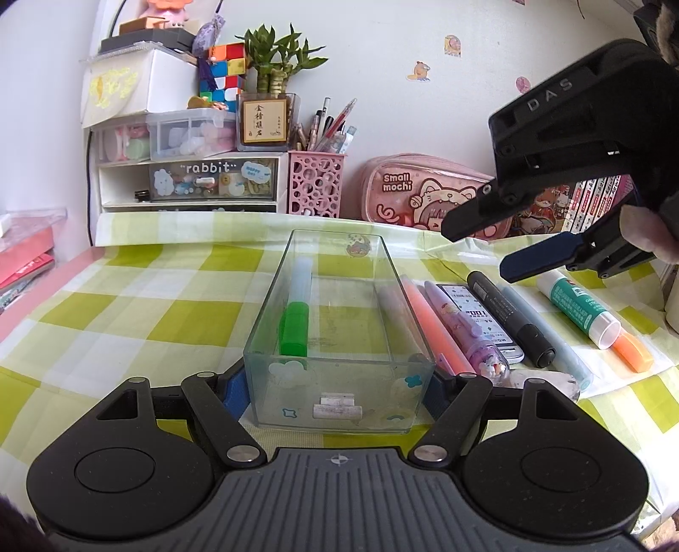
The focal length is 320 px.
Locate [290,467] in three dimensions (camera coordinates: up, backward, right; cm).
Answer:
(-3.7, -5.6, -1.0)

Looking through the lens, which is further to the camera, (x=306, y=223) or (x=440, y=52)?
(x=440, y=52)

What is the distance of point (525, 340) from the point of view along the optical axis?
0.183 metres

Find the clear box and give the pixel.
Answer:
[340, 339]

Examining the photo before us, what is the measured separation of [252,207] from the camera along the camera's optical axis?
12.05 inches

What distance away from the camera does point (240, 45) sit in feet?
1.000

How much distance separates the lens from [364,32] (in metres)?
0.345

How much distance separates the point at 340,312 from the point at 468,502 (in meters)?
0.175

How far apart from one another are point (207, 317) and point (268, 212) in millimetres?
137

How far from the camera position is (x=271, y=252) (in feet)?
1.016

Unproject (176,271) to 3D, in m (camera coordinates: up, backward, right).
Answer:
(0.013, -0.255, -0.143)

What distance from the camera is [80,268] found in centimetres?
24.4

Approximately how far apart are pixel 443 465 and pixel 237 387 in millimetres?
72

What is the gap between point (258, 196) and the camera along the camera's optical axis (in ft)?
0.988

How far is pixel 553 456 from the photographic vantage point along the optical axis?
0.051 m

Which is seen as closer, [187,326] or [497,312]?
[187,326]

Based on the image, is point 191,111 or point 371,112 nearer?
point 191,111

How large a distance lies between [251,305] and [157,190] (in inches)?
7.43
